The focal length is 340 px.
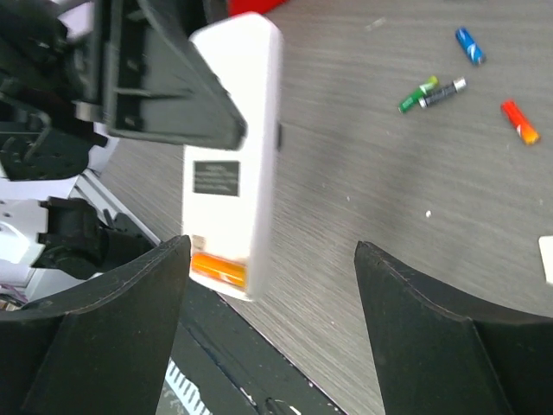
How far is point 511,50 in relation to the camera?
30.1cm

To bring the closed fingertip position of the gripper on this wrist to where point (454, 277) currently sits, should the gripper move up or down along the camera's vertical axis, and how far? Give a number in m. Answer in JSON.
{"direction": "down", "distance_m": 0.040}

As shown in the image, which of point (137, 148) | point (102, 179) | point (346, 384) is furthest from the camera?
point (102, 179)

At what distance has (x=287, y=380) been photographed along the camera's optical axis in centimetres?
33.1

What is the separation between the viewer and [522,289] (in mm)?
250

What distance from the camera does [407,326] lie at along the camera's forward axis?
0.297 ft

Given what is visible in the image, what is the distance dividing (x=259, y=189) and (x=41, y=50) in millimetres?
180

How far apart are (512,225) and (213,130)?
0.246 metres

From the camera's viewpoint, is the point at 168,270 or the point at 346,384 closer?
the point at 168,270

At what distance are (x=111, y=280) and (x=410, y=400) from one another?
0.088 metres

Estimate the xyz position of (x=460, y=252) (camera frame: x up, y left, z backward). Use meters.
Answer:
(-0.037, -0.151, -0.279)

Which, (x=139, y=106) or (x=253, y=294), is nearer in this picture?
(x=253, y=294)

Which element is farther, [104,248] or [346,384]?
[104,248]

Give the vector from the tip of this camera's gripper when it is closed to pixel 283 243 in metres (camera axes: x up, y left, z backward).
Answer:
(-0.023, -0.009, -0.231)

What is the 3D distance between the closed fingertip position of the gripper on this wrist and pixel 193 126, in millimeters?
68

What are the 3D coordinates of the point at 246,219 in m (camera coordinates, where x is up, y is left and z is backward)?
(-0.006, 0.014, -0.155)

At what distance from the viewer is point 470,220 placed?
11.10 inches

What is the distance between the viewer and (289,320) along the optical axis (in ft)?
1.145

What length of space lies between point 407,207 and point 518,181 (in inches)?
3.46

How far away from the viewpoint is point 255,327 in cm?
36.9

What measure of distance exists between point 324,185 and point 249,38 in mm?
236

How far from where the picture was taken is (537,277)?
9.71 inches

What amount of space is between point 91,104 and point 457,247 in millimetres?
285

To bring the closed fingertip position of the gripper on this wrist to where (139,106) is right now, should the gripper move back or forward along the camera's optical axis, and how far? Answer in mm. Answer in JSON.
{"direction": "forward", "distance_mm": 33}

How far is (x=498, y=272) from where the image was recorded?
26.0 cm

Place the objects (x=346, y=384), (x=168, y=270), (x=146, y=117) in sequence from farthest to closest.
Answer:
(x=346, y=384)
(x=146, y=117)
(x=168, y=270)

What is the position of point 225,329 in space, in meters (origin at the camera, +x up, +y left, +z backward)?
(-0.141, 0.060, -0.389)
